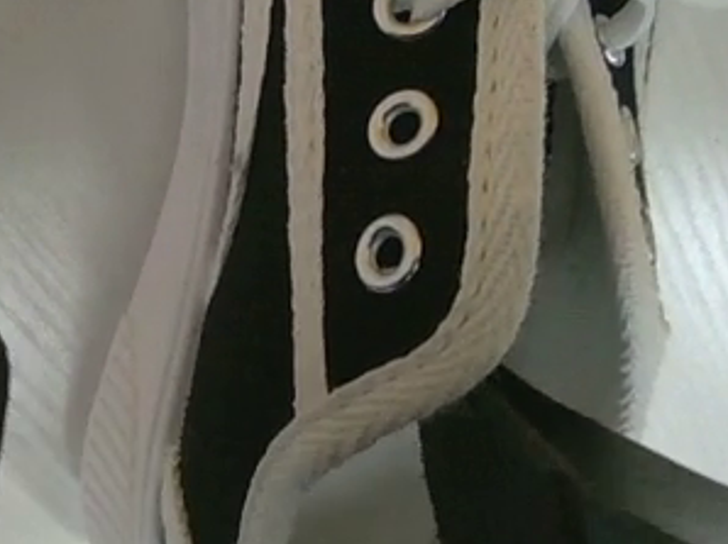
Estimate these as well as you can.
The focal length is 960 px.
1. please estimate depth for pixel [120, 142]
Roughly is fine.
I'd say 0.18 meters.
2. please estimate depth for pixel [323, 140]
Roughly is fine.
I'd say 0.12 meters.
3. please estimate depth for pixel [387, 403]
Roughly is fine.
I'd say 0.11 meters.
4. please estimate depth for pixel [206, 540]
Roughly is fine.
I'd say 0.14 meters.
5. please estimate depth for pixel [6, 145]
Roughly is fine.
I'd say 0.17 meters.
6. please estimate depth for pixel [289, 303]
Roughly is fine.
I'd say 0.12 meters.
